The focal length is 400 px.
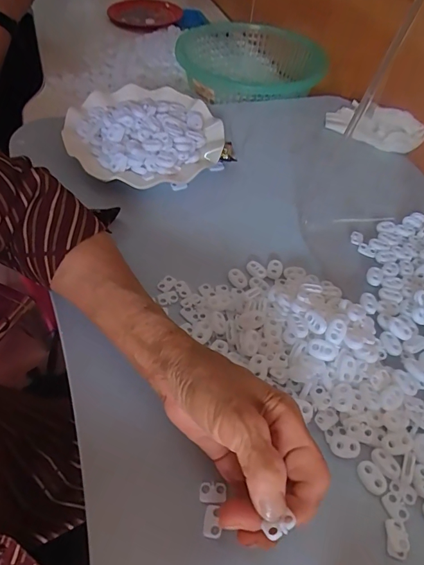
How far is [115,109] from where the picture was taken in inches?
19.34

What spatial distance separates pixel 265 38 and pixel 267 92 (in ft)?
0.754

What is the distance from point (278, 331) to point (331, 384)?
58 mm

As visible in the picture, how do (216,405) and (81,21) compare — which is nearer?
(216,405)

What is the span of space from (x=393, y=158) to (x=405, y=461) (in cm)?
39.8

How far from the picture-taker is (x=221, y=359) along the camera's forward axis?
0.259 metres

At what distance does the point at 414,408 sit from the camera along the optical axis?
0.996 feet

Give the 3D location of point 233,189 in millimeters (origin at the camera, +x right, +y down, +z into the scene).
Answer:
(27, -116, 498)

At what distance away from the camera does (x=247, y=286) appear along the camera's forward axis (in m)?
0.379

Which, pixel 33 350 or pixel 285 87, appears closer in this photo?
pixel 285 87

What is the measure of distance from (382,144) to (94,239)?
1.359 ft

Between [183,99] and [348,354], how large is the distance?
38.7 cm

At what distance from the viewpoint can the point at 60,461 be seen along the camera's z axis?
16.54 inches

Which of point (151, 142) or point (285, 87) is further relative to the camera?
point (285, 87)

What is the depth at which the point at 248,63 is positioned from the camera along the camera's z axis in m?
0.813

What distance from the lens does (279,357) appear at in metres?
0.324

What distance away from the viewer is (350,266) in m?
0.400

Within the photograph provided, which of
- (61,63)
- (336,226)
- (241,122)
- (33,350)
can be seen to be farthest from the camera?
(33,350)

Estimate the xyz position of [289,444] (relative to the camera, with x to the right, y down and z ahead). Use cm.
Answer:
(4.6, 9.7, 23.8)

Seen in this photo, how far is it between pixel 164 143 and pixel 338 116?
0.279 m

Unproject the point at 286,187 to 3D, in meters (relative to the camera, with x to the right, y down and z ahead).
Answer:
(0.093, -0.119, 0.500)

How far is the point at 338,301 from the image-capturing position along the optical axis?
35.6 centimetres

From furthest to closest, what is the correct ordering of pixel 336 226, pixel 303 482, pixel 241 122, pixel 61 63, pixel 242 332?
pixel 61 63 > pixel 241 122 > pixel 336 226 > pixel 242 332 > pixel 303 482
